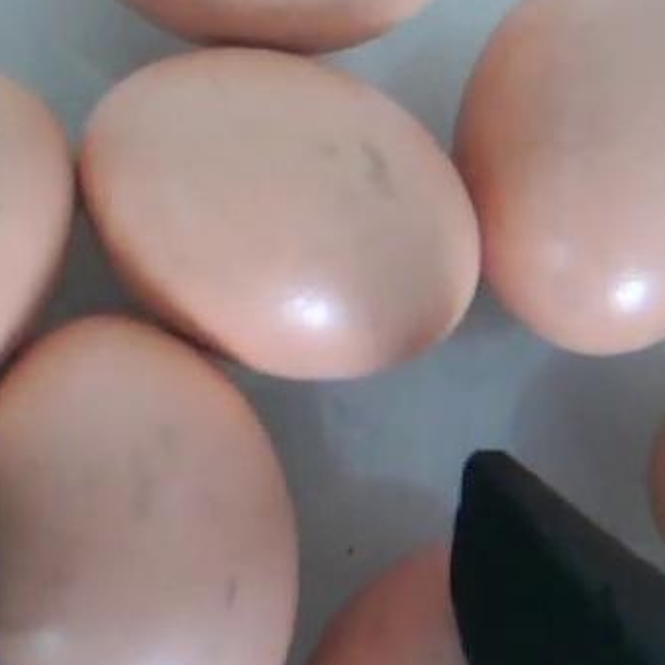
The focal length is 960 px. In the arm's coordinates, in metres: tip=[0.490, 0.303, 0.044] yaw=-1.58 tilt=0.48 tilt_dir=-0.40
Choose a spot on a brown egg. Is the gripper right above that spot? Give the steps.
Brown egg: pixel (130, 512)
Going straight down, the gripper lands at: (216, 515)
Gap right in the picture ≈ -0.012 m
Gap up in the picture ≈ 0.003 m
Picture right, in the arm's axes = (cos(yaw), sin(yaw)) = (cos(-1.58), sin(-1.58)) = (-0.009, -1.000)
Picture up, in the arm's axes = (-sin(yaw), cos(yaw)) = (1.000, -0.009)
Move = gap right × picture right + gap up × picture up = -0.012 × (-0.009, -1.000) + 0.003 × (1.000, -0.009) = (0.003, 0.012) m
New position = tip + move = (0.490, 0.303) + (0.003, 0.012) = (0.493, 0.315) m
Length of the move = √(0.003² + 0.012²) = 0.012 m
Lined up (within 0.02 m)? 0.012 < 0.02, so yes
